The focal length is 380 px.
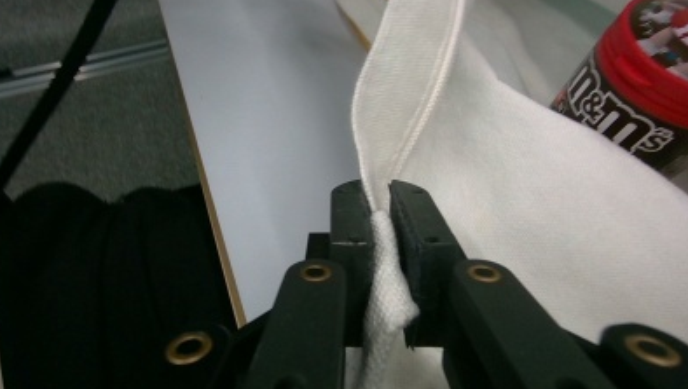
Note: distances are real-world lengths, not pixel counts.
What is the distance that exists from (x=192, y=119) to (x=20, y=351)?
152 millimetres

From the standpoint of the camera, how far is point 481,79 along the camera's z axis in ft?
0.544

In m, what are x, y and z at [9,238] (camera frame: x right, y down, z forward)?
(-0.209, 0.027, 0.236)

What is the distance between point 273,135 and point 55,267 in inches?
6.27

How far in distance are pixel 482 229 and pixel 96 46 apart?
129.8 centimetres

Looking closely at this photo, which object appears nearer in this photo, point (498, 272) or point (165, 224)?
point (498, 272)

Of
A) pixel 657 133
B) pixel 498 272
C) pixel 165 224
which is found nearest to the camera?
pixel 498 272

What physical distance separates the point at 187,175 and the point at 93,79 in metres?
0.443

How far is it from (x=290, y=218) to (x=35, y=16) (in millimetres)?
1408

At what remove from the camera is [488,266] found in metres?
0.072

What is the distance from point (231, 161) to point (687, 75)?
0.192 metres

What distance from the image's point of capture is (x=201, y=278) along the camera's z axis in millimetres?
234

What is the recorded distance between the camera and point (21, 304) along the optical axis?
213 millimetres

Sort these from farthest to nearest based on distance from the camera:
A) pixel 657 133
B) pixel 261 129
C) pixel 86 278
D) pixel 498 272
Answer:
pixel 86 278 > pixel 261 129 > pixel 657 133 > pixel 498 272

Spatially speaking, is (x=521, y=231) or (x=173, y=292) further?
(x=173, y=292)

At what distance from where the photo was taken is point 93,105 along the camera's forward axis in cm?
100.5

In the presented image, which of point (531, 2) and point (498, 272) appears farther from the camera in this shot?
point (531, 2)

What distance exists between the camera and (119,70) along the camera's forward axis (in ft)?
3.511

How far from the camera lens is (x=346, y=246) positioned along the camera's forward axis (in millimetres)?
80

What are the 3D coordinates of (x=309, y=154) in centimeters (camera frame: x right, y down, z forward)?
(-1.8, -2.1, 20.0)

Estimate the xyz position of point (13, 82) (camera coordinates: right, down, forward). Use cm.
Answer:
(-87.8, -29.7, 99.4)

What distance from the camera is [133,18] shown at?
1161 millimetres

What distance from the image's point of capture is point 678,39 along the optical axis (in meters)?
0.139
